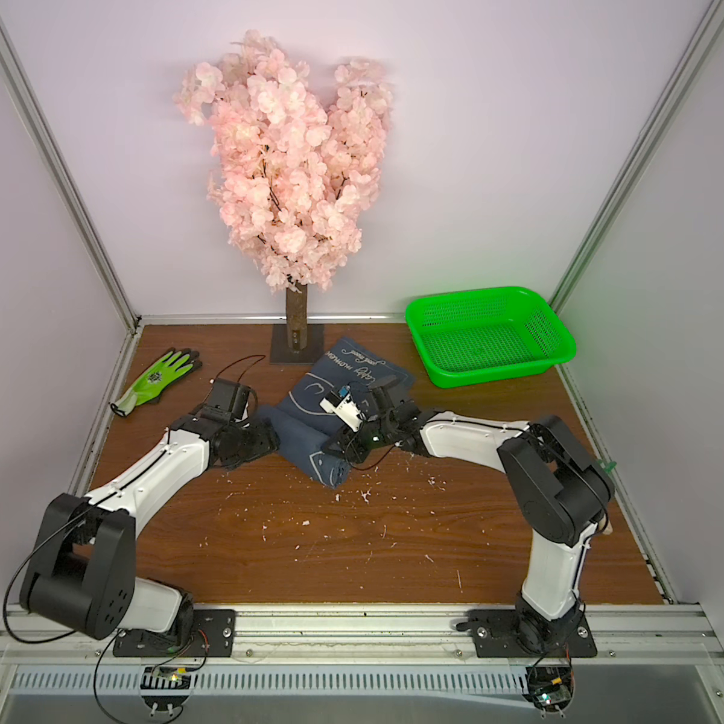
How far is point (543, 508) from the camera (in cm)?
50.3
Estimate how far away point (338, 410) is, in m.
0.850
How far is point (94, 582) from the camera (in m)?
0.427
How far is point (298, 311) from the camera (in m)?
1.050
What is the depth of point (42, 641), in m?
0.439
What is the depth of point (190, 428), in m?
0.638
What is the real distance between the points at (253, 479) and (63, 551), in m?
0.484
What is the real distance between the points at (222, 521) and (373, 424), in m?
0.365
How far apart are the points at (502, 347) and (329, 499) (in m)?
0.629
